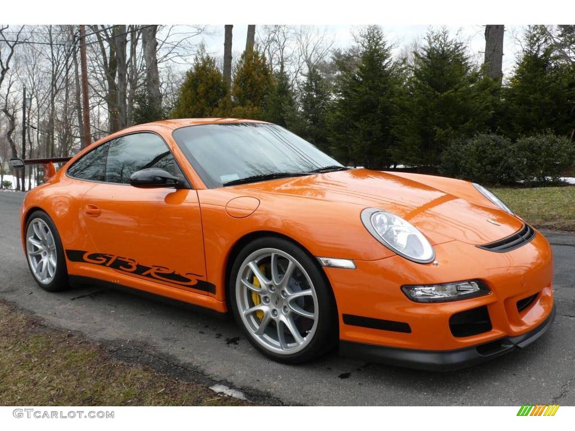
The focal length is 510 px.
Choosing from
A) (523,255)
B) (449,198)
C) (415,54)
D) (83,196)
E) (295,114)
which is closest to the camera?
(523,255)

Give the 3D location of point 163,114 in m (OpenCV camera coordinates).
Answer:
(-5.85, -4.76, 23.91)

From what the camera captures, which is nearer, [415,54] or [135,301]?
[135,301]

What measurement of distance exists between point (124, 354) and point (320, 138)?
15.4 metres

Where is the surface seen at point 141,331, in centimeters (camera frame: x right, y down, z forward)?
(-100, 80, 347)

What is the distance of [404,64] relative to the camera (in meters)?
15.8

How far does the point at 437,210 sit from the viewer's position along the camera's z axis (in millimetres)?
2922

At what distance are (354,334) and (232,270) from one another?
2.78 feet

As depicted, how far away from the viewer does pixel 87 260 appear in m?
4.02

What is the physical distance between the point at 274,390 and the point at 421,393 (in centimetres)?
72

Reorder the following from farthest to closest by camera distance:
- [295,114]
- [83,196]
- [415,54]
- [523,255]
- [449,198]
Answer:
1. [295,114]
2. [415,54]
3. [83,196]
4. [449,198]
5. [523,255]

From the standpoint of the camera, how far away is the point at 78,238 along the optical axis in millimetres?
4047

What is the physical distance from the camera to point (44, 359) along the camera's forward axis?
301 cm

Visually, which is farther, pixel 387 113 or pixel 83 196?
pixel 387 113

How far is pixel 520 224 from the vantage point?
3092 mm

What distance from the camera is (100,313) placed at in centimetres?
388

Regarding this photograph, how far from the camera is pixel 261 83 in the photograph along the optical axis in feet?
67.4

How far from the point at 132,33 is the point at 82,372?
31.7m

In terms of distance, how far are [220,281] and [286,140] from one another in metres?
1.46

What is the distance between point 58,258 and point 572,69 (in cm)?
1528

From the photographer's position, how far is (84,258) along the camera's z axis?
13.3ft

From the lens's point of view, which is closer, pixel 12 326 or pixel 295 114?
pixel 12 326

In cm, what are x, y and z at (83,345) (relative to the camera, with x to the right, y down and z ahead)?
(-129, 83, 321)
